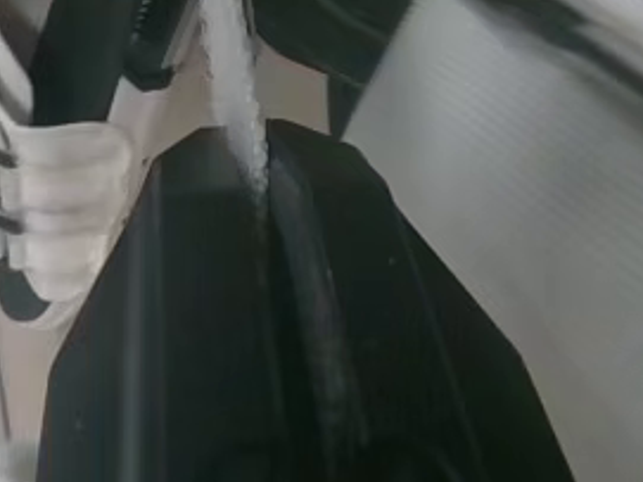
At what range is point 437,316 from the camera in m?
0.07

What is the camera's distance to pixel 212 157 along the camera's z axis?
3.16 inches

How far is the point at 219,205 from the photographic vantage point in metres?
0.07

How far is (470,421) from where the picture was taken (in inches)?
2.54

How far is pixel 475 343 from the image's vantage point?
6.8 cm

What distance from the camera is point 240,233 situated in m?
0.07

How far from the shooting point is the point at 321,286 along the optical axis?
68mm

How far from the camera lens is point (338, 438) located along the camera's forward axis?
2.51 inches

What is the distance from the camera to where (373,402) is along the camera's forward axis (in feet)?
0.21
